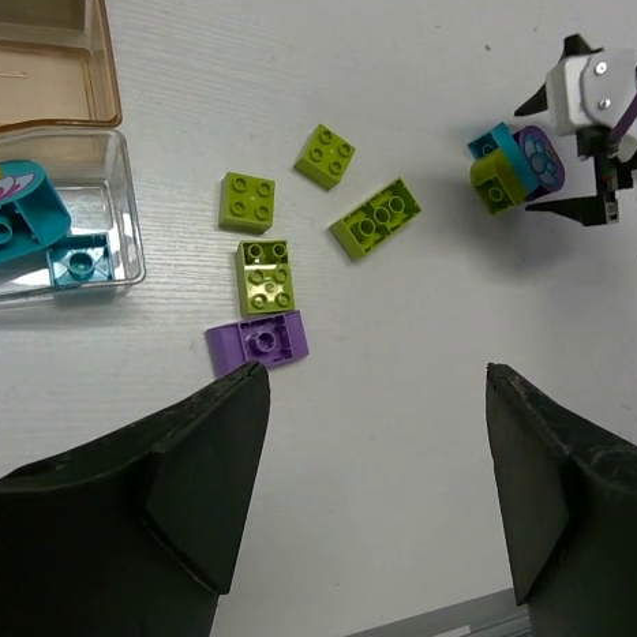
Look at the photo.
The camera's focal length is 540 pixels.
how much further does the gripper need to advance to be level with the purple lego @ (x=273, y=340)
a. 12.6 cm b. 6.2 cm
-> a
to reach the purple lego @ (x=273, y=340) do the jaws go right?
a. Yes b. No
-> b
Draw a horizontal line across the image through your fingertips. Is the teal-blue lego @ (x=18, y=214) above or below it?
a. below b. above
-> b
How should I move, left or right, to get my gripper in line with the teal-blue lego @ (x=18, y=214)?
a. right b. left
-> b
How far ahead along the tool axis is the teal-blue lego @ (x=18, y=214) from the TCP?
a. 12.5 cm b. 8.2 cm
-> a
